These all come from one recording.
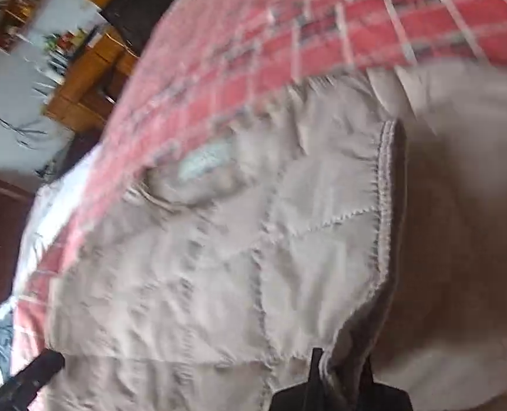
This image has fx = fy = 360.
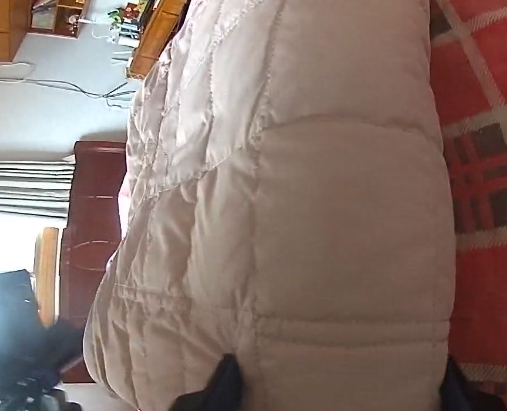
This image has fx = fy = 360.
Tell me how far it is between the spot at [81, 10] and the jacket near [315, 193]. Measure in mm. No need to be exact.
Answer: Around 3631 mm
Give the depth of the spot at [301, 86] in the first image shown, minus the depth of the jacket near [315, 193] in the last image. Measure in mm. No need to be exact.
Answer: 148 mm
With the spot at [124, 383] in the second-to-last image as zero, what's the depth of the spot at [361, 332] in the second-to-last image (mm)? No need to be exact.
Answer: Around -126 mm
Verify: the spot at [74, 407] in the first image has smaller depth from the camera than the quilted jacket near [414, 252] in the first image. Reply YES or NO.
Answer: NO
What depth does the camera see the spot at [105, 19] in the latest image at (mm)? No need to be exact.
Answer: Around 2938 mm
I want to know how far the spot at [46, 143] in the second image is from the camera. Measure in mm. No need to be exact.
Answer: Around 2645 mm
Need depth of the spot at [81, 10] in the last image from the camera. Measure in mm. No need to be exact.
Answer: Around 2731 mm
